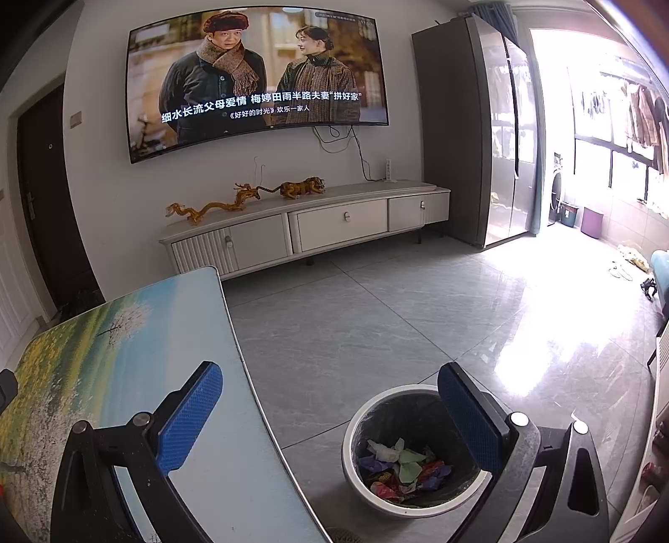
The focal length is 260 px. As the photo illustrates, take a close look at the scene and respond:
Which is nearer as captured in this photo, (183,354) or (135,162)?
(183,354)

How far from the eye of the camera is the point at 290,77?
112.1cm

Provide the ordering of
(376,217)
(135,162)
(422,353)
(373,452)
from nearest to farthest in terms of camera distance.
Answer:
1. (373,452)
2. (422,353)
3. (135,162)
4. (376,217)

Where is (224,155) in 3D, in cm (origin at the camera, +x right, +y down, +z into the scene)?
(-58.2, -63.5, 120.3)

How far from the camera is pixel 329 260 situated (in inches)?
62.03

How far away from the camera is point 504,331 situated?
2.908 ft

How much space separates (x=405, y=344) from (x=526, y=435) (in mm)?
887

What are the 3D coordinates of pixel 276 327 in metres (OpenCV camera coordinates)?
(-0.240, 0.227, 1.027)

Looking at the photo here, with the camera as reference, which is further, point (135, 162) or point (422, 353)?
point (135, 162)

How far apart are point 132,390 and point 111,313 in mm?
251

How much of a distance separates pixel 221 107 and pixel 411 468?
5.184 feet

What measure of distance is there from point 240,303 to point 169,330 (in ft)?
3.074

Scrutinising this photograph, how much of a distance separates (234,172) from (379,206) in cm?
84.2

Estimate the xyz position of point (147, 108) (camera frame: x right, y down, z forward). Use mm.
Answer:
(-926, -852, 842)

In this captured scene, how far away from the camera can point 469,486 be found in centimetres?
23.1

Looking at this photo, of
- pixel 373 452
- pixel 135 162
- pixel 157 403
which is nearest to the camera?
pixel 157 403

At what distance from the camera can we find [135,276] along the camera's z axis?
1195mm

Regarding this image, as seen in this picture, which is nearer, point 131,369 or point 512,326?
point 131,369

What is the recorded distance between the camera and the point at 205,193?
1.232 metres

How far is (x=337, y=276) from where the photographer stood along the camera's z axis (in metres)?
1.394

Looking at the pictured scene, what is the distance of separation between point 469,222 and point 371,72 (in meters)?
1.219

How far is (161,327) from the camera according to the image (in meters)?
0.311

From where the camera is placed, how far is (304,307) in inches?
44.97
